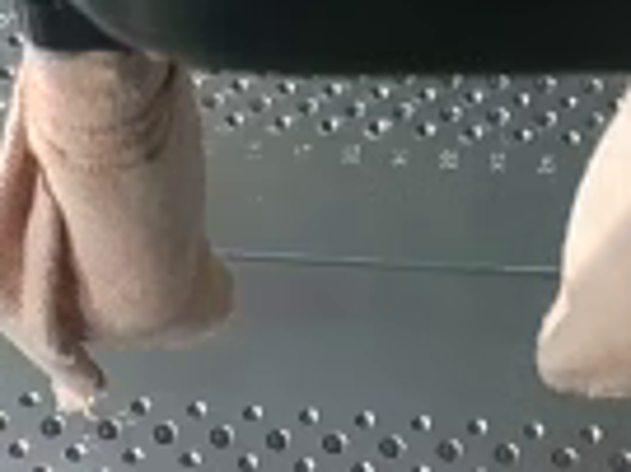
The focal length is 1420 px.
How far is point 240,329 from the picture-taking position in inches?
20.70

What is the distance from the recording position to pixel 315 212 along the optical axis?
56.1 cm

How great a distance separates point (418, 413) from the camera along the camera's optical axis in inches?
19.90

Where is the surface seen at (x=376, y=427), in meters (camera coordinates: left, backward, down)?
(-0.021, -0.502, 0.068)

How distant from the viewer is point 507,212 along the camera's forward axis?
0.561 metres

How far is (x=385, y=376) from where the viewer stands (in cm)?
51.4

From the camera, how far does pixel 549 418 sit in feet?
1.657

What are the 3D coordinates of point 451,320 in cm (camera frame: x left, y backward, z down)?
(-5.1, -53.0, 3.1)

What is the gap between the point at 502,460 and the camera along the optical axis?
0.495 metres

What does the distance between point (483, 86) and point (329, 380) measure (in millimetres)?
161

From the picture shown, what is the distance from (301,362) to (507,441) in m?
0.079

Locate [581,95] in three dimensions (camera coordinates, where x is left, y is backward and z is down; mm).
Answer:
(-113, -599, -59)

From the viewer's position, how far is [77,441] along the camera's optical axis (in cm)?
49.8

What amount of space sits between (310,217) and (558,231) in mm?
97

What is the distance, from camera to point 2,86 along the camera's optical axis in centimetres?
60.2

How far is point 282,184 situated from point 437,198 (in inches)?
2.44
